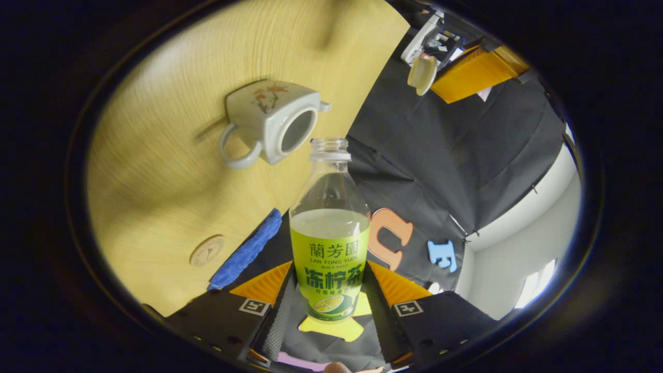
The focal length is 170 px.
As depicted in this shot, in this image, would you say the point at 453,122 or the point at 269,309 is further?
the point at 453,122

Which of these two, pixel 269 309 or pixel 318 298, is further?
pixel 318 298

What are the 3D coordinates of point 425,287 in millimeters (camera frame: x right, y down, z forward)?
(558, 662, 728)

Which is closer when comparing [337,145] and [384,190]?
[337,145]

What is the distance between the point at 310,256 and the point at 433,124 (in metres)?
1.122

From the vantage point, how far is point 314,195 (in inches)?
4.14

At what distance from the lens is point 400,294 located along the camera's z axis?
7.6 centimetres

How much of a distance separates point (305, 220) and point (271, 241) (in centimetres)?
55.3

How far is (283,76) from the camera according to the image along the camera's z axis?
143 millimetres

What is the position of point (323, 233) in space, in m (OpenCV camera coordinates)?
(-0.005, 0.029, 0.095)

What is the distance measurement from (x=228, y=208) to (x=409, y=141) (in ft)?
3.200

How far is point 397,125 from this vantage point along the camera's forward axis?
0.853m

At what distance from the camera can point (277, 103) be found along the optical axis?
0.098 metres

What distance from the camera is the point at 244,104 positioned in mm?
99

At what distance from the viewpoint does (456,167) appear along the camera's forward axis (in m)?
0.866

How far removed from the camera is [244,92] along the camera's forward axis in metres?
0.102

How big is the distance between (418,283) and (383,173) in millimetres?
792
